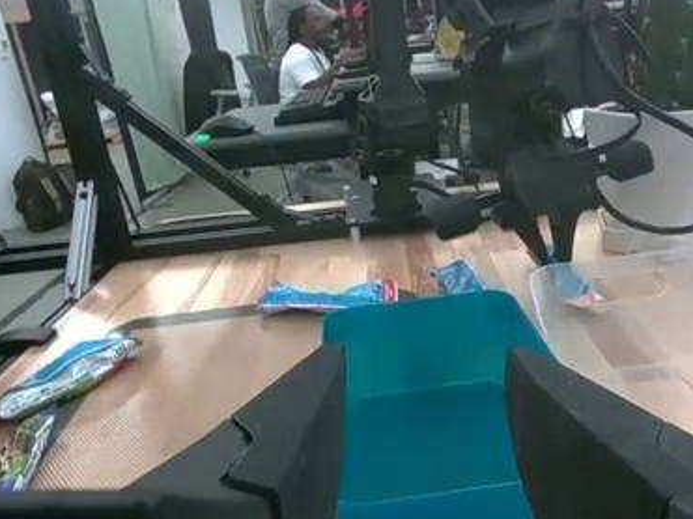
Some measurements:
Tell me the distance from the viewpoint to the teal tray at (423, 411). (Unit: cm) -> Around 40.3cm
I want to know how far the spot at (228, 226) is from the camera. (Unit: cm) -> Around 80.0cm
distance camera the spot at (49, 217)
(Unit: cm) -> Around 332.2cm
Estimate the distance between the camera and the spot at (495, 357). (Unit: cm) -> Around 41.8cm
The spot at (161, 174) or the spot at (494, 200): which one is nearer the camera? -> The spot at (494, 200)
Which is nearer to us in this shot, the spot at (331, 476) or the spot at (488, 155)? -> The spot at (331, 476)
